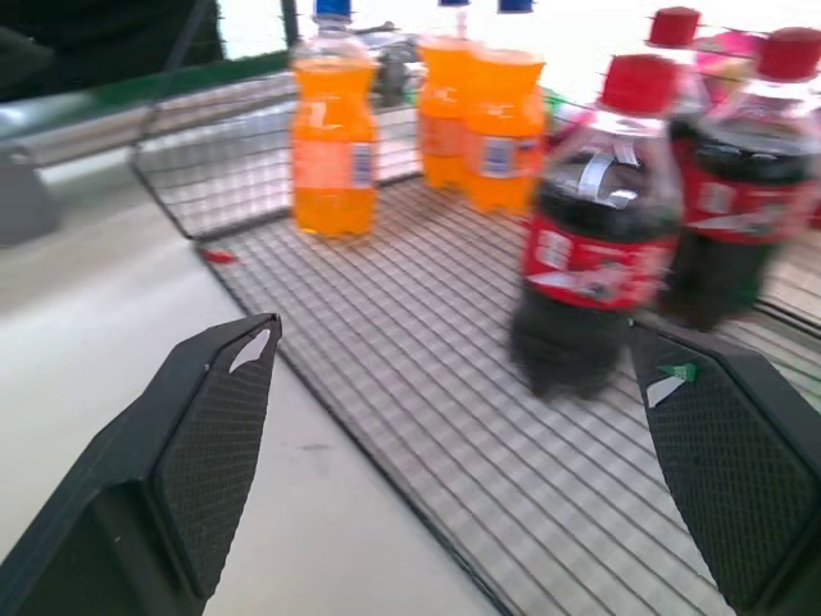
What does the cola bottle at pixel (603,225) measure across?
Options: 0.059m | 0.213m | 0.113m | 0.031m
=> 0.059m
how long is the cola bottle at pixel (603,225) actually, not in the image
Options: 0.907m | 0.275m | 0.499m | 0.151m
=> 0.151m
